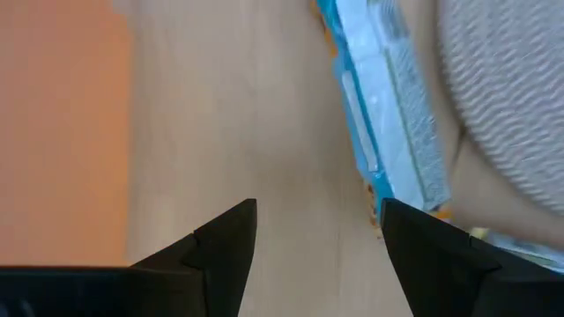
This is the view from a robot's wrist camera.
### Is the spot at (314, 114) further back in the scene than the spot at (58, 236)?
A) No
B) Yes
A

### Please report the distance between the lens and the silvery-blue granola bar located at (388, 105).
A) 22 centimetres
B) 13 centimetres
B

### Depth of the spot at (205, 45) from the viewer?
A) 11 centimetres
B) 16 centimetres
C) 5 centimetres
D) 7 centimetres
B

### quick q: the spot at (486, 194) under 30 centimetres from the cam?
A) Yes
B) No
A

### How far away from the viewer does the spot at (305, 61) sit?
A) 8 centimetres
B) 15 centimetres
B

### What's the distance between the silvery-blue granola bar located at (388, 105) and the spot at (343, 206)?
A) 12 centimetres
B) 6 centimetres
B

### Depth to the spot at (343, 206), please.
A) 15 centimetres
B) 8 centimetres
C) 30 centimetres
A

